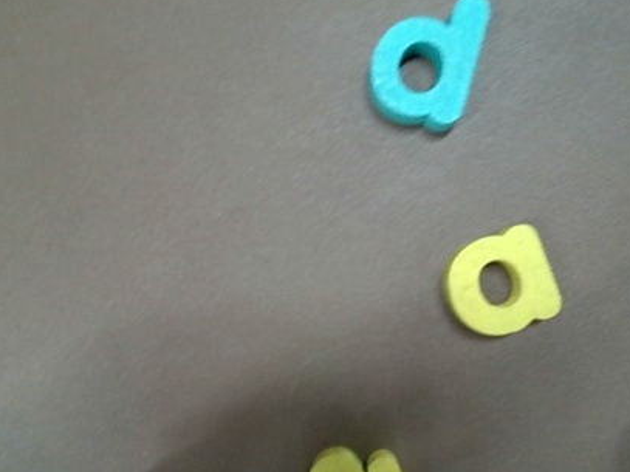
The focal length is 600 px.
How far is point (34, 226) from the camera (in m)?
0.159
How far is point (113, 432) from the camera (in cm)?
16.2
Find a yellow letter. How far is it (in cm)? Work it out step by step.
Pixel: (517, 249)
Endpoints: (449, 304), (549, 266)
Apparent span = √((549 − 449)² + (304 − 266)²) = 107 px
Real span ≈ 2.6 cm
Depth = focal length × real span ÷ apparent span = 600 × 2.6 ÷ 107 = 14.6 cm
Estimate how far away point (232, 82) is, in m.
0.154
